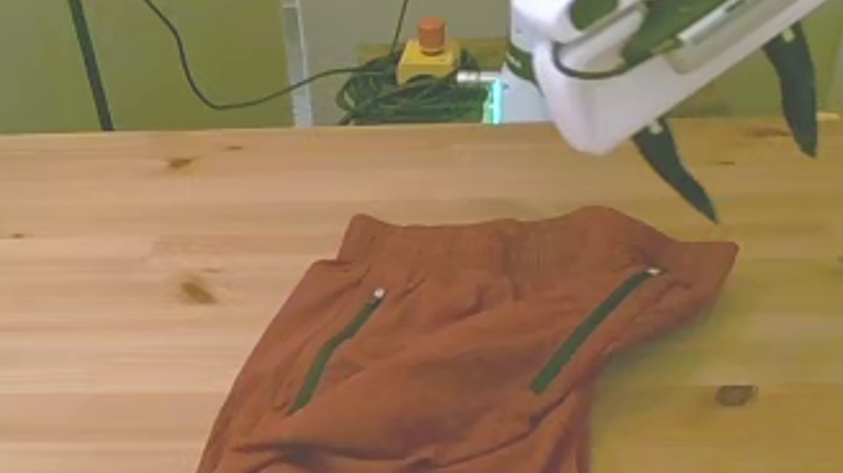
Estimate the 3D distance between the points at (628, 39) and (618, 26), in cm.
2.2
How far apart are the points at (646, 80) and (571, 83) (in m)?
0.05
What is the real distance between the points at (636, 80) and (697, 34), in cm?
4.6
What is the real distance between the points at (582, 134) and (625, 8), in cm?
7.9
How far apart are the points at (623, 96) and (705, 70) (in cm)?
5.4
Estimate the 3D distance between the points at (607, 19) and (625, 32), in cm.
2.3
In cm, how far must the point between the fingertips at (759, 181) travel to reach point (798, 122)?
4.6
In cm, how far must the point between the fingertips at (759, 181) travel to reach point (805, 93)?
6.5
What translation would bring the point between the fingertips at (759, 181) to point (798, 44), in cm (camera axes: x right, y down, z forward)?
0.9, -8.4, -4.2
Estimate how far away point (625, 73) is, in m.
0.60
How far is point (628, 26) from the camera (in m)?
0.58
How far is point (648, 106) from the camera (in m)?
0.61
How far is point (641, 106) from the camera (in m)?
0.61
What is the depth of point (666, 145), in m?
0.63
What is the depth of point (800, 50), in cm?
63.4
